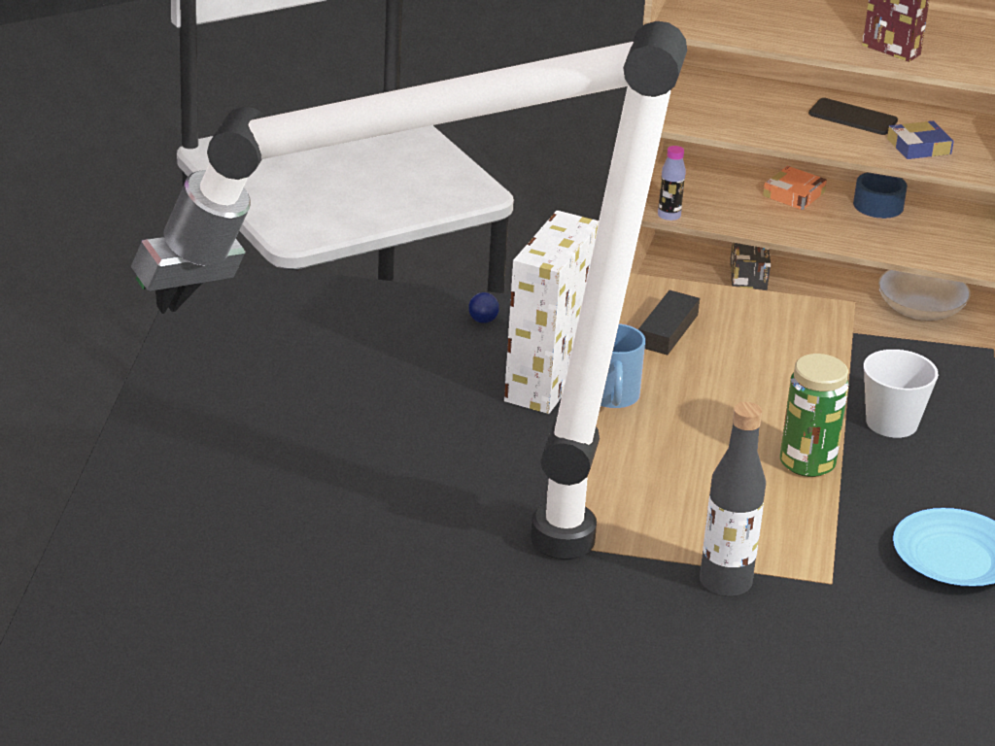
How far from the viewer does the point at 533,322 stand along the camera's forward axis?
298.2 centimetres

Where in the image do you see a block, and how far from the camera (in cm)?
[669,322], 318.8 cm

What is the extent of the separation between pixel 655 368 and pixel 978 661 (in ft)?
2.12

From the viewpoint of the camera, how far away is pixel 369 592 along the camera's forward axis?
2.73 m

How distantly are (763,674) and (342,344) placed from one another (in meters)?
0.79

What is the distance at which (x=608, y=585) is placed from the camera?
2.76 metres

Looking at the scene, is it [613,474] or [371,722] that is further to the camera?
[613,474]

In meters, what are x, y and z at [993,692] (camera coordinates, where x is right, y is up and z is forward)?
(0.532, -0.342, 2.641)

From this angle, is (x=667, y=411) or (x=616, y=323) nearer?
(x=616, y=323)

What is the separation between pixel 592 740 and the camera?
8.340 feet

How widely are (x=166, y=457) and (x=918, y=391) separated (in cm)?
91.0

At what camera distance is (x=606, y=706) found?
258.8 centimetres

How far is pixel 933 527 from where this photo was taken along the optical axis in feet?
9.41

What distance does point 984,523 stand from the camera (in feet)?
9.41

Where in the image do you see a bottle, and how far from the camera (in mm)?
[735,509], 2691 mm

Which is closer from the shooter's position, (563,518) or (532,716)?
(532,716)

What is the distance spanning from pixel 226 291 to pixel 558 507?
68.6 cm

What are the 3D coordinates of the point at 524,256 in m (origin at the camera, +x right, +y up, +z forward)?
(0.032, 0.139, 2.956)

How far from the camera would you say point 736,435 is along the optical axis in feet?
8.73
